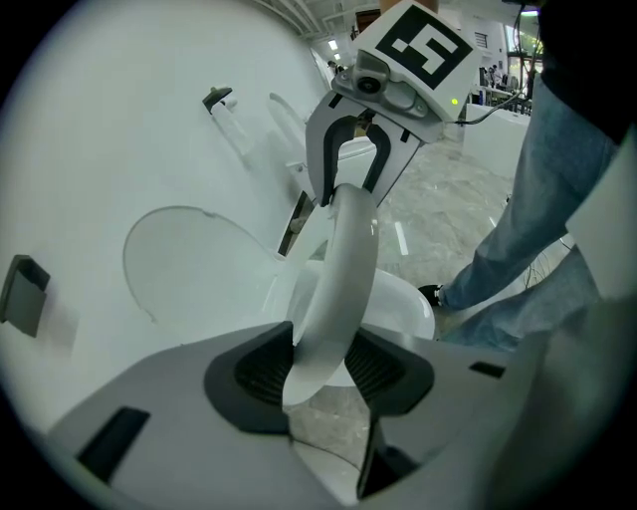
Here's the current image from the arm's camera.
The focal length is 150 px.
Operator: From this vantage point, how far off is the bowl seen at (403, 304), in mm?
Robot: 366 mm
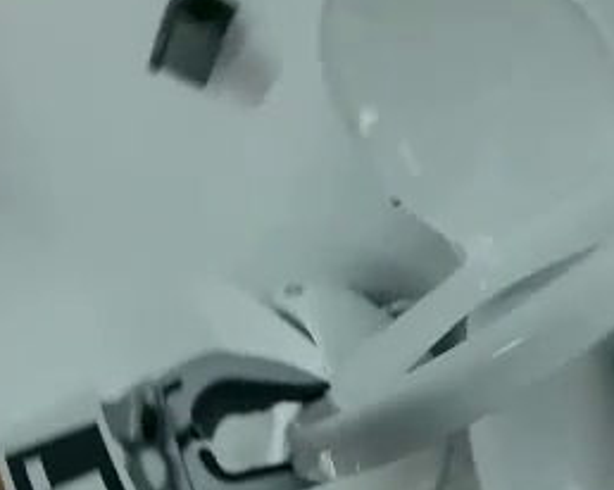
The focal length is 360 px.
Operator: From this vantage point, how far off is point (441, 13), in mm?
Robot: 388 mm
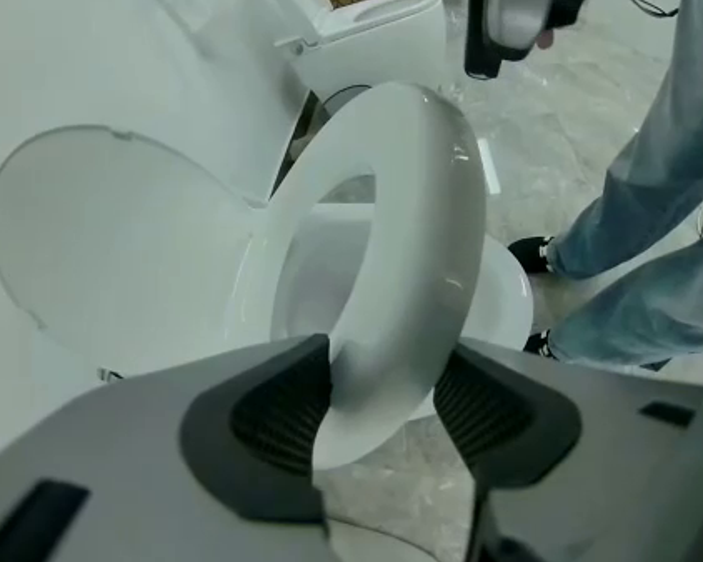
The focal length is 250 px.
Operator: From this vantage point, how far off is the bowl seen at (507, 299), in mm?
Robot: 308 mm
